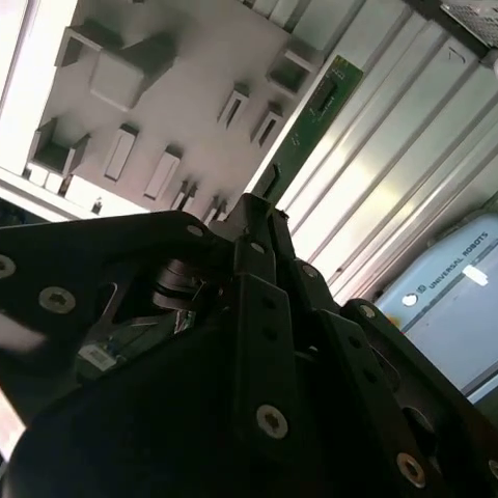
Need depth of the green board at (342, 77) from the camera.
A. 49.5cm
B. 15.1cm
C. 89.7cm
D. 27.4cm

B

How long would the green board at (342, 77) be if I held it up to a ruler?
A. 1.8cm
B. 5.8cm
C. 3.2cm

B

